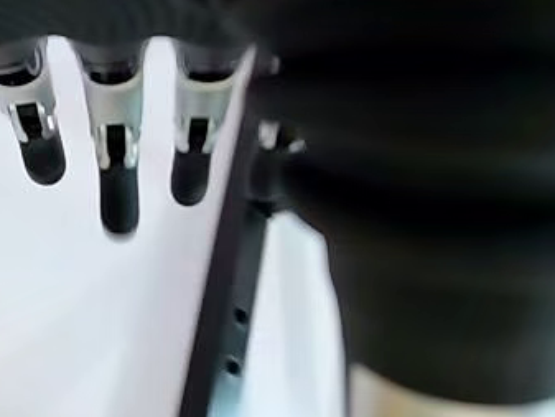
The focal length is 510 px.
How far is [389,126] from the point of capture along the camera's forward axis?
55 mm

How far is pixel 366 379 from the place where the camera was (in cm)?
7.1

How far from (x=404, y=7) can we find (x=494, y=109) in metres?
0.012

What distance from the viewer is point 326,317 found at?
0.317m

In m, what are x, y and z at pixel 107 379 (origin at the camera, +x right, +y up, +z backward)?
(-0.069, -0.071, -0.198)

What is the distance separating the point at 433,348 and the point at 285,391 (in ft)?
0.732

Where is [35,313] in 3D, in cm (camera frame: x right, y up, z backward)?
(-9.3, -4.0, -18.5)

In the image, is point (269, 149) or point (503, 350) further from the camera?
point (269, 149)

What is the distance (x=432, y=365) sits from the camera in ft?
0.214

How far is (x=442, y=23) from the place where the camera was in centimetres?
5.1

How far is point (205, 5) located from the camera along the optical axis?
6.7cm

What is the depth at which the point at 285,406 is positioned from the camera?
0.268m

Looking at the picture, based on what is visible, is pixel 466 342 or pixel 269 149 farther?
pixel 269 149

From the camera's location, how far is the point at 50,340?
18.6 centimetres

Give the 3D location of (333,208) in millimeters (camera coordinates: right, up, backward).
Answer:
(6, 0, -64)

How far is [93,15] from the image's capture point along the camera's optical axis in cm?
7.5

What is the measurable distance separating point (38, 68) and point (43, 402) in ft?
0.416

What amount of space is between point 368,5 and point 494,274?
0.094ft

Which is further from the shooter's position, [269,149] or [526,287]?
[269,149]
